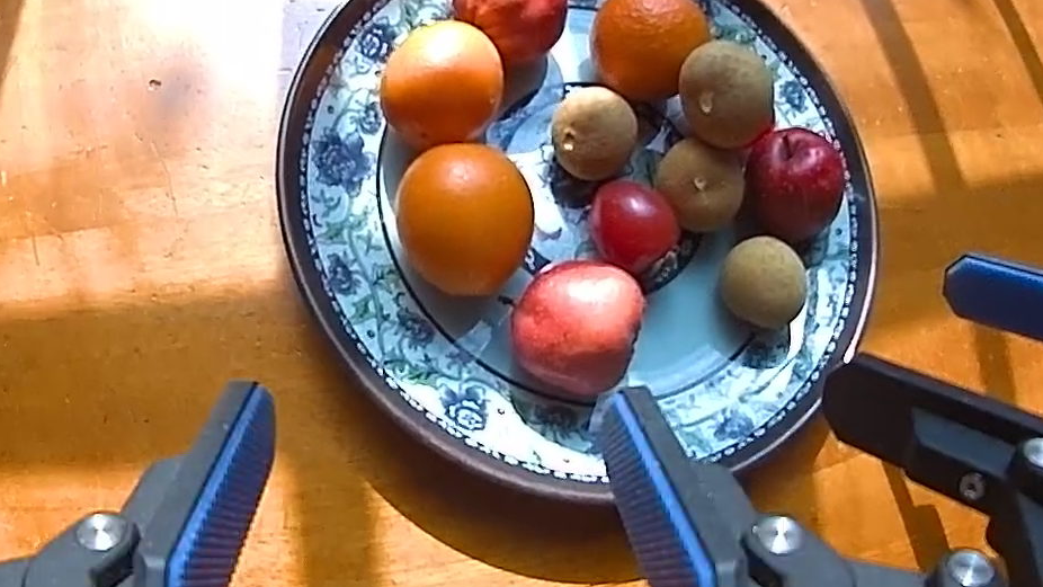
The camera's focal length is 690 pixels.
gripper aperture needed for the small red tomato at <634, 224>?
roughly 2.2 cm
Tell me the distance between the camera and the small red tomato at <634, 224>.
roughly 17.2 cm
